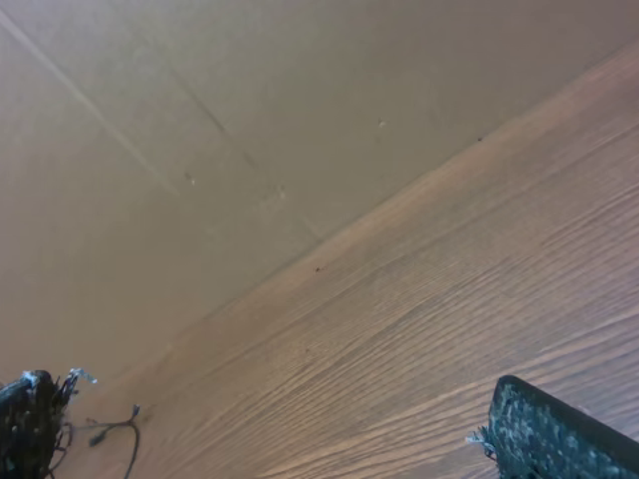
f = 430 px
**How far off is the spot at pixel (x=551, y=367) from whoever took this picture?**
The spot at pixel (x=551, y=367) lies at roughly 362 mm from the camera.

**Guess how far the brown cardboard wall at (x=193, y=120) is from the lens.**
The scene depth at the brown cardboard wall at (x=193, y=120) is 644 mm.

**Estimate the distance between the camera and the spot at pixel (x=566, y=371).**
From the viewpoint of this photo, the spot at pixel (x=566, y=371) is 353 mm away.

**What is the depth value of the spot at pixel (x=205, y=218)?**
Measured from the camera, the spot at pixel (x=205, y=218) is 727 mm away.

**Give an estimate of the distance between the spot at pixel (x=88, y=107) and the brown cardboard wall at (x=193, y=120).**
Taking depth into account, the spot at pixel (x=88, y=107) and the brown cardboard wall at (x=193, y=120) are 162 mm apart.

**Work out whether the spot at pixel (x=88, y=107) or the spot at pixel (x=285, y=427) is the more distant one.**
Depth comparison of the spot at pixel (x=88, y=107) and the spot at pixel (x=285, y=427): the farther is the spot at pixel (x=88, y=107).

